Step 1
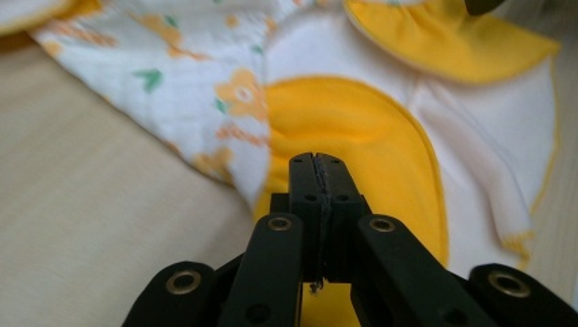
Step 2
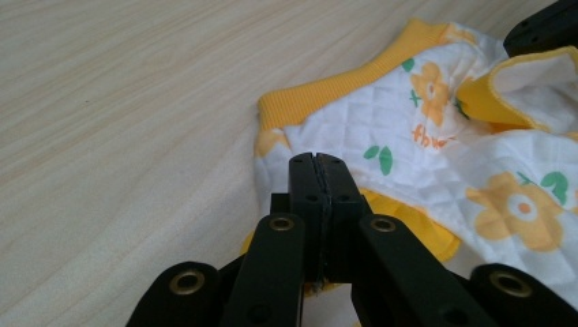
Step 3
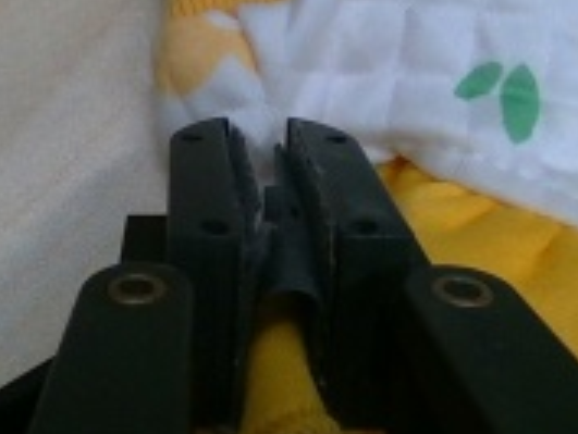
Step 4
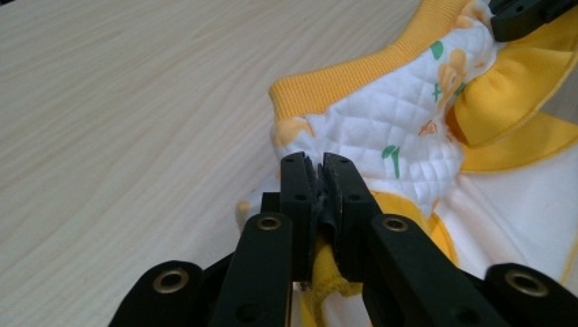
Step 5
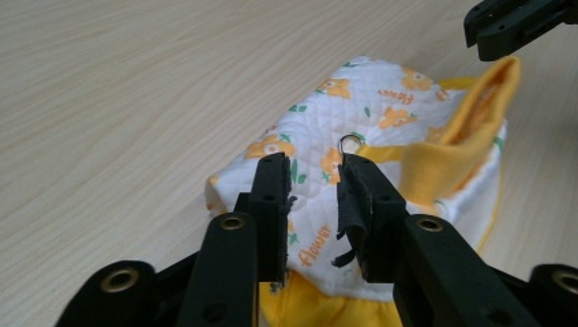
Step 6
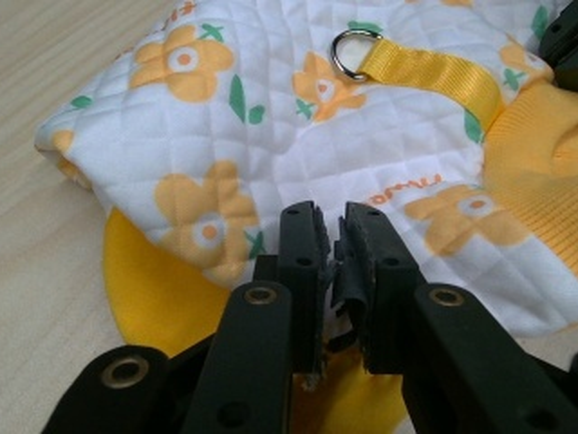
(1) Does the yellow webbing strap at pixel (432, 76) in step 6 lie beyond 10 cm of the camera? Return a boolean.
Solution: True
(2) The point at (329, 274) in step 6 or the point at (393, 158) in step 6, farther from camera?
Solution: The farther one is the point at (393, 158) in step 6.
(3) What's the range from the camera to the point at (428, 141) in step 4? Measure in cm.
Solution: Around 14.1 cm.
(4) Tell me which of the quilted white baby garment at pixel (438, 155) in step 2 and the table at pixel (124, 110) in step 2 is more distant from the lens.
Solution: The table, by depth.
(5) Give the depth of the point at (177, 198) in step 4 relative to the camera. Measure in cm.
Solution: Depth: 18.1 cm.
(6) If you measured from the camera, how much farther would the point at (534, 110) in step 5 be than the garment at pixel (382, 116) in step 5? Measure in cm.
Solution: My estimate is 6.1 cm.
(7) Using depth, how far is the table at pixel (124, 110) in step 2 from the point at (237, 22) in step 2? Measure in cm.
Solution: About 8.4 cm, straight-line.
